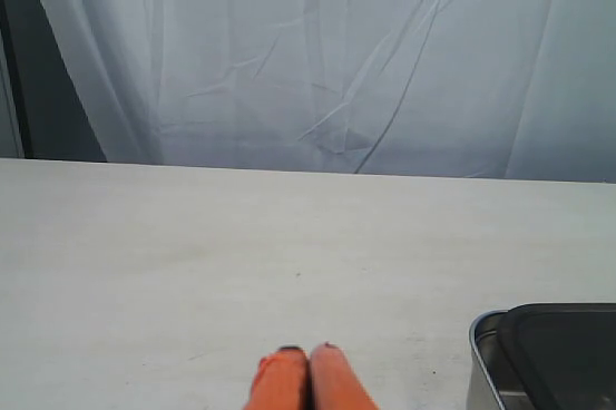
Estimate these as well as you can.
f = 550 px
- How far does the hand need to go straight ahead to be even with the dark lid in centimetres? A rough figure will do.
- About 21 centimeters.
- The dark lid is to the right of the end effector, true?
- Yep.
